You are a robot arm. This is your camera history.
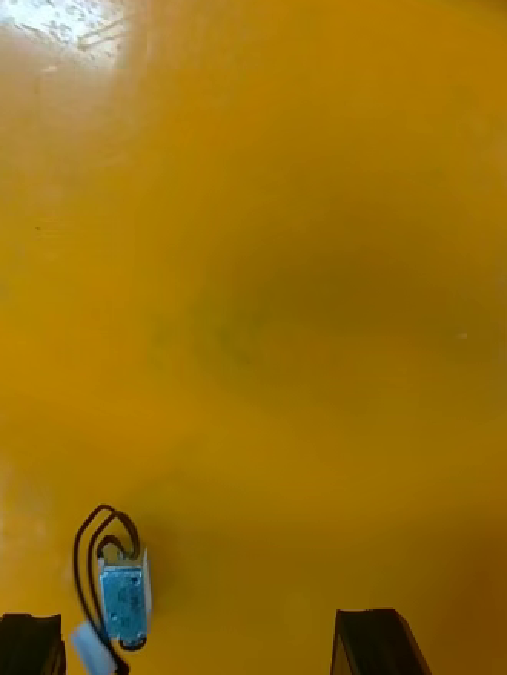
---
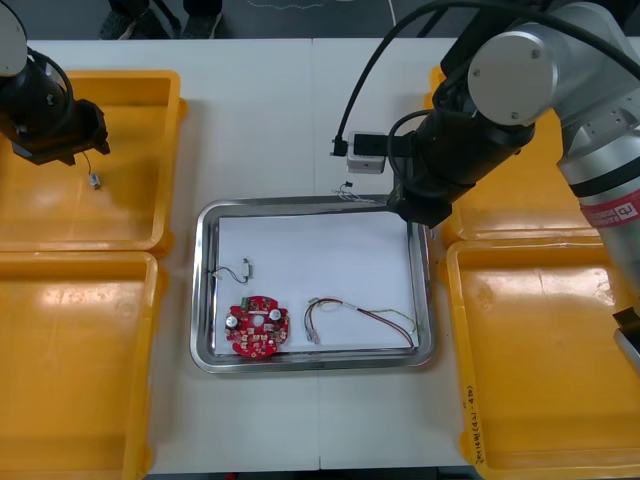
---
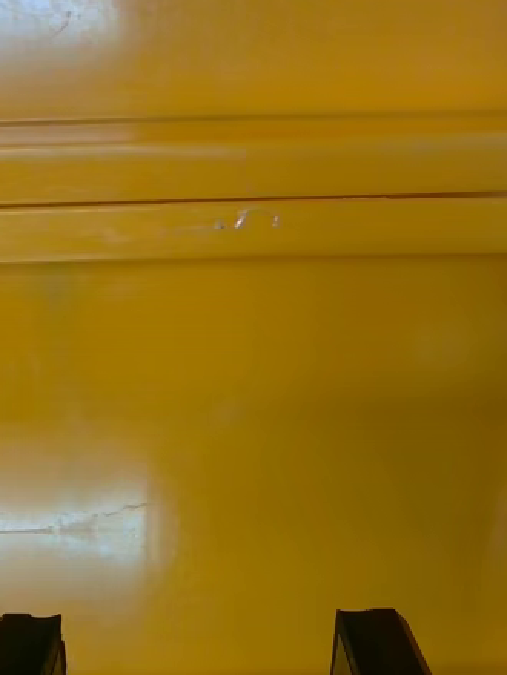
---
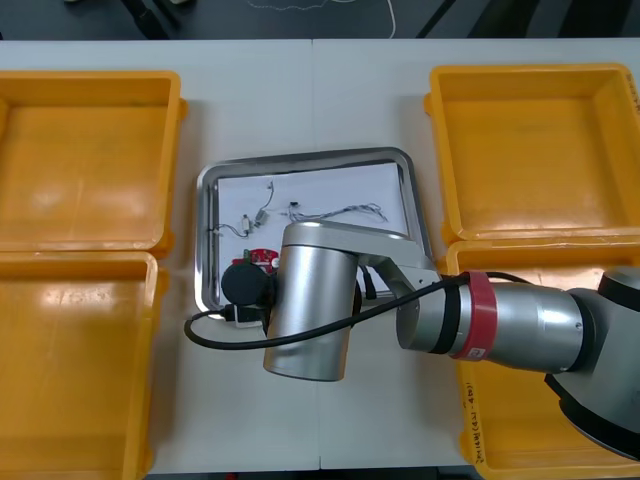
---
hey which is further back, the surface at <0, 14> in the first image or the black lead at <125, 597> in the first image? the black lead at <125, 597> in the first image
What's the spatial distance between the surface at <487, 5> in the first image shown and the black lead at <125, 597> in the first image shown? 0.148 m
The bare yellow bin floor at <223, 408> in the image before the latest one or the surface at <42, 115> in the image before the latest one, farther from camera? the bare yellow bin floor at <223, 408> in the image before the latest one
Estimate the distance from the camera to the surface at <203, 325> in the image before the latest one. 0.238 m
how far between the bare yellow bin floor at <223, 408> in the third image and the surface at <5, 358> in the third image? 0.091 m
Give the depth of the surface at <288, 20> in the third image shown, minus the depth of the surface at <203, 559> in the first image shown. 0.054 m
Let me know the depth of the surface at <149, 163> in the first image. 0.123 m
